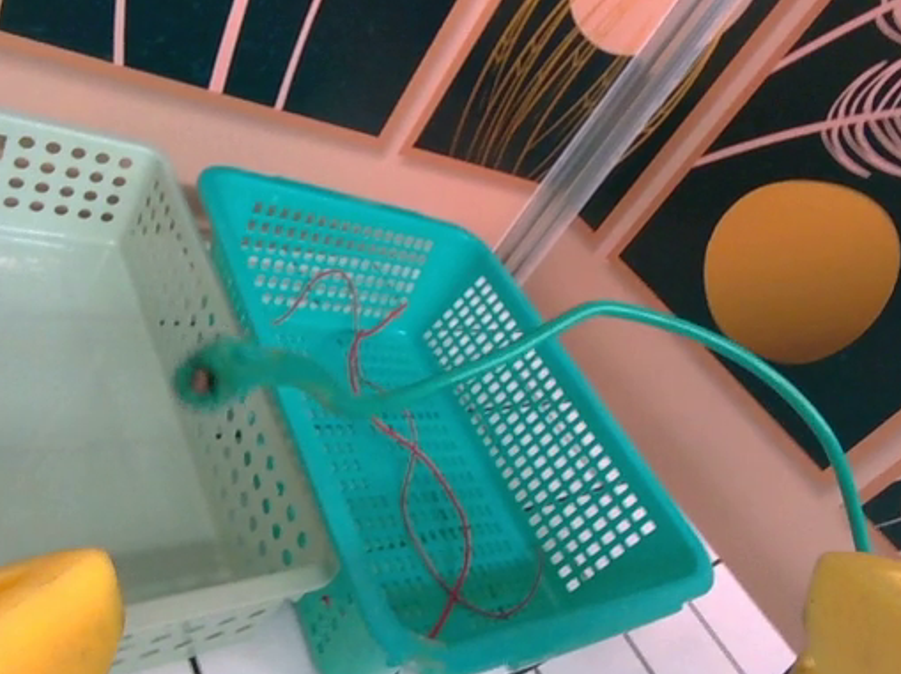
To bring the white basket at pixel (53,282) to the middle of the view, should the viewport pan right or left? left
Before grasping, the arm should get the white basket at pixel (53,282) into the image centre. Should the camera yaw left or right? left
